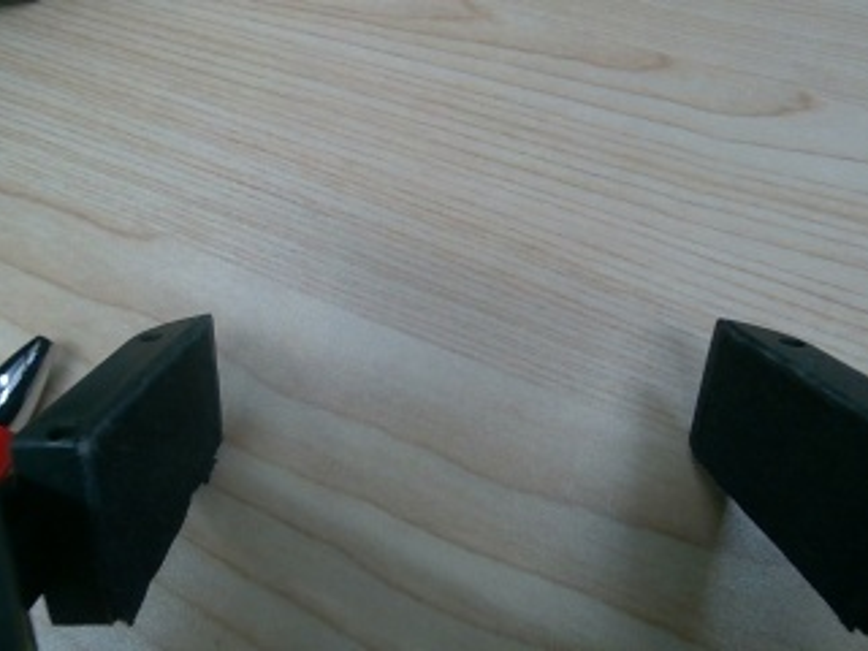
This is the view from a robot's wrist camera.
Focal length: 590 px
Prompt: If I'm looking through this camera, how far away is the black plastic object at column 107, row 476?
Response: 60 millimeters

